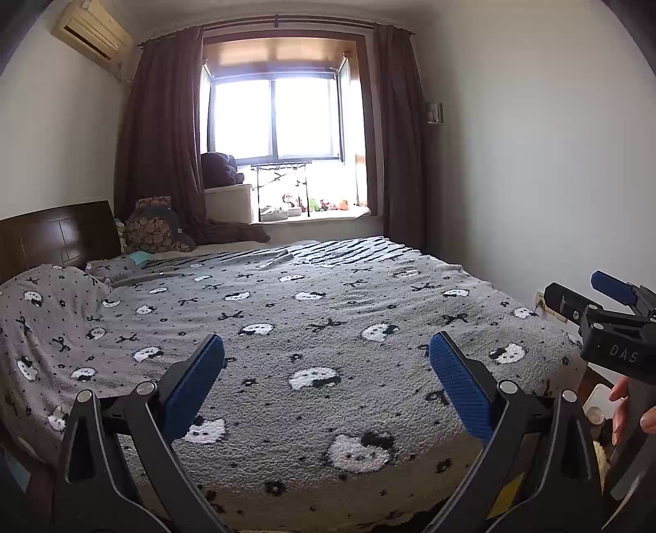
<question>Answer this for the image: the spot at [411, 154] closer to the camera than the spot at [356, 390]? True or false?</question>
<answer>False.</answer>
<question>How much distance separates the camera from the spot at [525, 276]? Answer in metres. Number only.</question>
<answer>1.15</answer>
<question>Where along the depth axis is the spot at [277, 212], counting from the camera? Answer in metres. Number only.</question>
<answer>1.96</answer>
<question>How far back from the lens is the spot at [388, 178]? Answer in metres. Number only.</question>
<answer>1.82</answer>
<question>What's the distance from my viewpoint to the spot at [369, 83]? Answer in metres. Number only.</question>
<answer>1.71</answer>
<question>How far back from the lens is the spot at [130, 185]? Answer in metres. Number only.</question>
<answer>1.40</answer>
